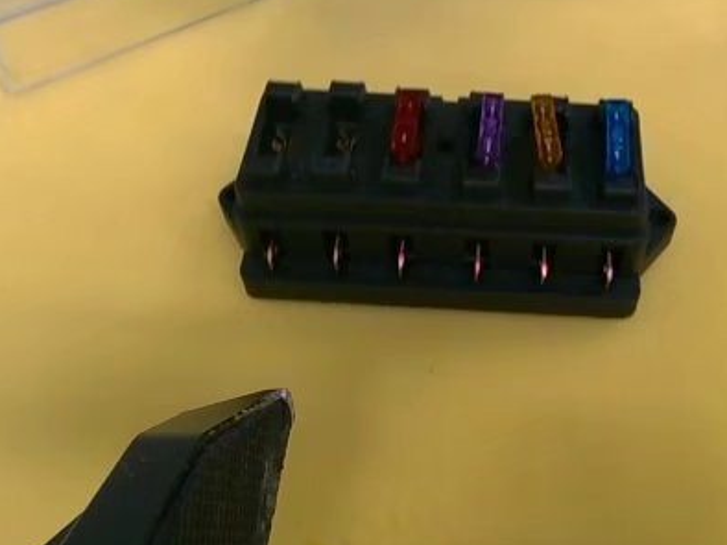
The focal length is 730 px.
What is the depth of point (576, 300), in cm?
16.6
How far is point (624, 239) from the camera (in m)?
0.159
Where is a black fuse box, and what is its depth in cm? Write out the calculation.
Location: (405, 196)
Opposite edges: (228, 186), (670, 210)
Size in pixels = √((670 − 228)² + (210 − 186)²) = 443 px
Actual size ≈ 10.3 cm
Depth = focal length × actual size ÷ size in pixels = 730 × 10.3 ÷ 443 = 17.0 cm
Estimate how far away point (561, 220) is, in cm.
15.7
